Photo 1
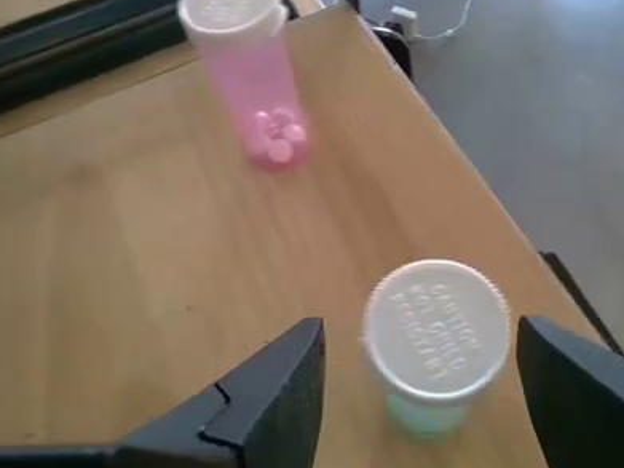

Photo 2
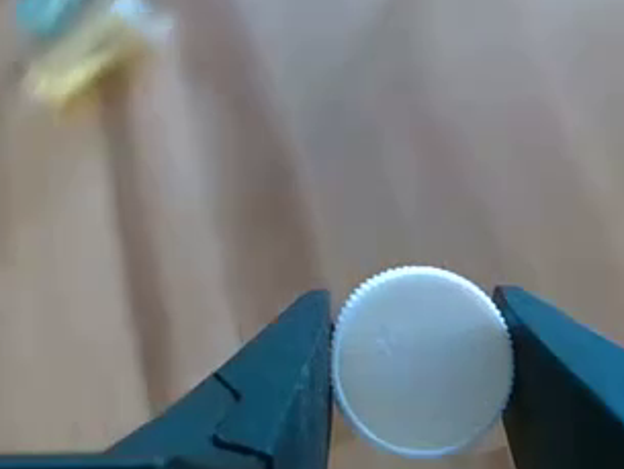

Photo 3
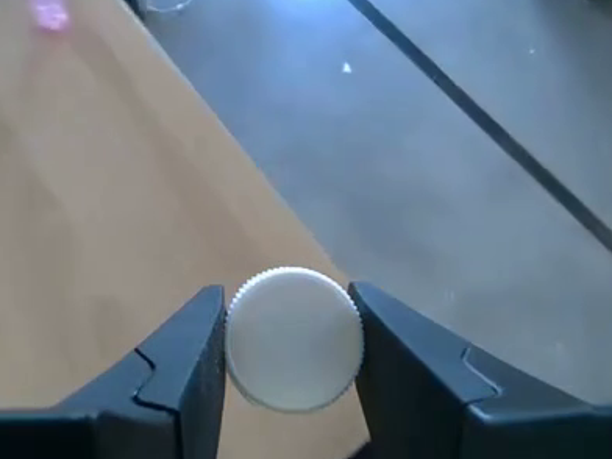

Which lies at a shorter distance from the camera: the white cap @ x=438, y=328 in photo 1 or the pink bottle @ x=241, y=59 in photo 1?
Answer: The white cap is in front.
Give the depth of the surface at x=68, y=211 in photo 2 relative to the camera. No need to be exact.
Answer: Roughly 321 mm from the viewpoint.
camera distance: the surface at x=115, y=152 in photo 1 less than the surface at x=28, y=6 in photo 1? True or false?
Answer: True
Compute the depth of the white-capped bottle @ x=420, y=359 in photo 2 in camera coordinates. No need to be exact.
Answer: The camera is 93 mm from the white-capped bottle @ x=420, y=359 in photo 2.
